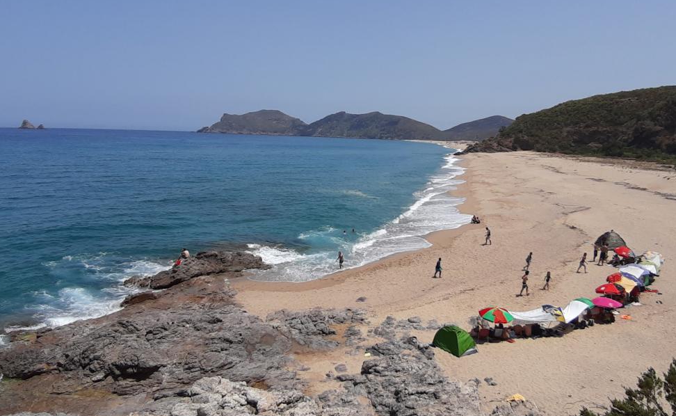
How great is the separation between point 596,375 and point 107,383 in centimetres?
1574

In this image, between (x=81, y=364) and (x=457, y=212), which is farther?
(x=457, y=212)

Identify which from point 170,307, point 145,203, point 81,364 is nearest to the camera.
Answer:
point 81,364

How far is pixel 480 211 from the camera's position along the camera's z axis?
39035 mm

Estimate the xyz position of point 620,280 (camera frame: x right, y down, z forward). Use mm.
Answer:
(12713, 3220, 18661)

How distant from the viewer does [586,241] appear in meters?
27.2

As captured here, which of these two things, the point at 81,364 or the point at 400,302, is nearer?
the point at 81,364

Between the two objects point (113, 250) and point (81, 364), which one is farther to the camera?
point (113, 250)

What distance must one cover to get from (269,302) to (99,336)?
23.7 ft

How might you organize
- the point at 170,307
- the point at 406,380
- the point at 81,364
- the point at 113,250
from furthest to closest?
the point at 113,250
the point at 170,307
the point at 81,364
the point at 406,380

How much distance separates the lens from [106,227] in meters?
33.8

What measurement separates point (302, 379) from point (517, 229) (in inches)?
945

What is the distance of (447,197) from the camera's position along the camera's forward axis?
48.7m

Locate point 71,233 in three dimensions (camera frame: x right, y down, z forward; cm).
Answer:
(-1955, 180, 3175)

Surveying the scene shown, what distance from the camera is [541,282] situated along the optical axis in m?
21.5

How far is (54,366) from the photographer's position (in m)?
15.4

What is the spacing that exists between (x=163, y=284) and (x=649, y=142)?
86.2 metres

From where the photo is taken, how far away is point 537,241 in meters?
28.6

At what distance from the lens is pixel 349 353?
608 inches

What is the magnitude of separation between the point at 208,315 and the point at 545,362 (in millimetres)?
12897

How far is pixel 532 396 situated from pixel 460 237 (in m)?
19.4

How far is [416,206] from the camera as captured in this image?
44811 mm

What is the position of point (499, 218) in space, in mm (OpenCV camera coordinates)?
(13909, 887, 35577)
